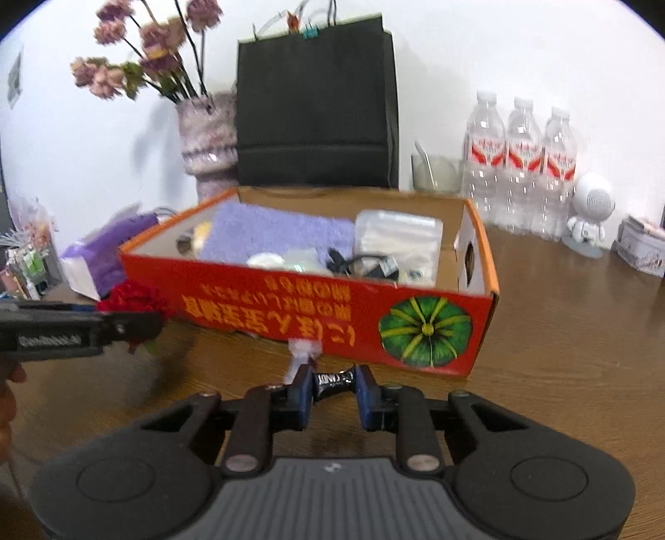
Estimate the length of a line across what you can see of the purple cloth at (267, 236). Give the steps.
Physical size ≈ 13.9 cm
Edge pixels: (210, 230), (353, 246)
Apparent size = √((353 - 210)² + (246 - 230)²) = 144 px
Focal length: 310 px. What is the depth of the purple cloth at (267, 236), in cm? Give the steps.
Depth = focal length · physical size / apparent size = 310 · 13.9 / 144 = 29.9 cm
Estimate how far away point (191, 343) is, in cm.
24.1
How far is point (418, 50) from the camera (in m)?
0.365
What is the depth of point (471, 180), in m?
0.414
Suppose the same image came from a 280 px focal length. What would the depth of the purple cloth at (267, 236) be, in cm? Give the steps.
Depth = focal length · physical size / apparent size = 280 · 13.9 / 144 = 27.0 cm
